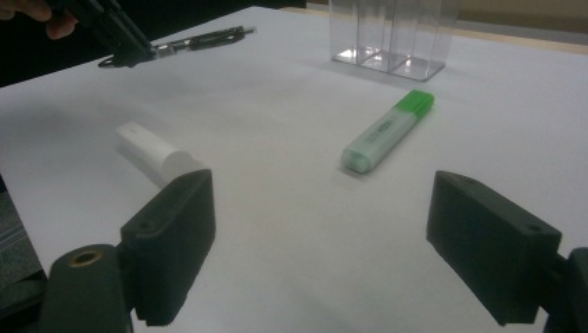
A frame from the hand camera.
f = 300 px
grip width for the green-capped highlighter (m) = 0.022
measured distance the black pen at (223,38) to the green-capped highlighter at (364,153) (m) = 0.171
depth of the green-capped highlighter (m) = 0.217
